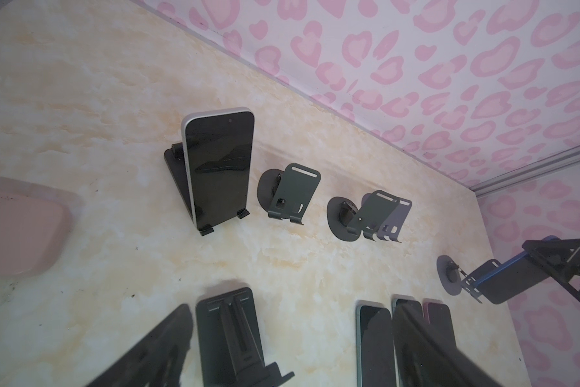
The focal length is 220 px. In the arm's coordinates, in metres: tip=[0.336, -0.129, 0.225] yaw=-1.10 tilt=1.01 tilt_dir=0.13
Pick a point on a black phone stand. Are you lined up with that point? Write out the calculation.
Black phone stand: pixel (365, 216)
Spot straight below the gripper: (210, 313)
Offset right in the image ≈ 0.217 m
Offset up in the image ≈ 0.127 m
Image right, in the arm's axes = (cos(yaw), sin(yaw)) = (cos(-1.10), sin(-1.10)) = (0.454, -0.891)
Image up, in the arm's axes = (-sin(yaw), cos(yaw)) = (0.891, 0.454)
Move = offset right · image right + offset up · image up = 0.217 · (0.454, -0.891) + 0.127 · (0.891, 0.454) = (0.212, -0.136) m
Goal = tip + move = (0.336, -0.129) + (0.212, -0.136) = (0.548, -0.265) m
Length of the move = √(0.212² + (-0.136)²) = 0.252 m
Lined up (within 0.02 m)? 0.252 ≥ 0.02, so no
